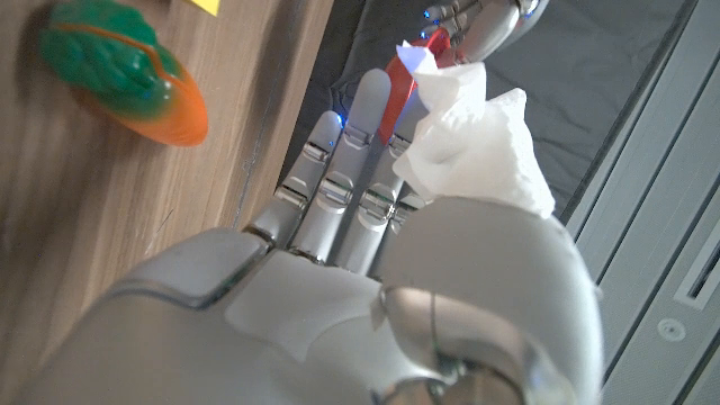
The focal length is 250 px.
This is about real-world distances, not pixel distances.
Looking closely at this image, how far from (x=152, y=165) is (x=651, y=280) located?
1722 millimetres

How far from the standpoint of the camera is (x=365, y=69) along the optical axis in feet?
2.024

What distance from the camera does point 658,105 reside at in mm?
1188

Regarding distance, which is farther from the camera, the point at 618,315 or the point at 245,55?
the point at 618,315

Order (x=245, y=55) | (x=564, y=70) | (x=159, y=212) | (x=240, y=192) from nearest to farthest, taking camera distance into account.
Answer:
1. (x=159, y=212)
2. (x=245, y=55)
3. (x=240, y=192)
4. (x=564, y=70)

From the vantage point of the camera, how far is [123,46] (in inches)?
3.66

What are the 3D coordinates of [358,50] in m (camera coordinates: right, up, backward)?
(-0.015, 0.363, -0.608)

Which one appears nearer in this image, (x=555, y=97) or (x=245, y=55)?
(x=245, y=55)

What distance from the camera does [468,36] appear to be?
0.923ft

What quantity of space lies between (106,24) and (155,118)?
36 mm

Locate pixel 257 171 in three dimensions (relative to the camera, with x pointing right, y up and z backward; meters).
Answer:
(-0.188, 0.064, -0.437)

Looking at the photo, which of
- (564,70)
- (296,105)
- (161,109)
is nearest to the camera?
(161,109)

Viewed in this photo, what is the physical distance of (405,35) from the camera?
60.9 cm

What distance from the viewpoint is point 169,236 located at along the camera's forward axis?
0.740 feet

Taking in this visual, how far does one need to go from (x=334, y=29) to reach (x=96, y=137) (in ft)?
1.964

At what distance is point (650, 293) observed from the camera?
1.097 metres

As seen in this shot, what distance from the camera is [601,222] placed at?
1.288m

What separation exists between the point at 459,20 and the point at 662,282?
147.2 cm

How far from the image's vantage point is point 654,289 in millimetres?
1089

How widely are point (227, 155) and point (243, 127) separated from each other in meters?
0.042

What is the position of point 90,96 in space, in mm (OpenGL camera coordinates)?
(-128, 50, -117)

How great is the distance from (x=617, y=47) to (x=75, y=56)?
1002mm

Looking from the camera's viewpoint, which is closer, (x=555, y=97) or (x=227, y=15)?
(x=227, y=15)
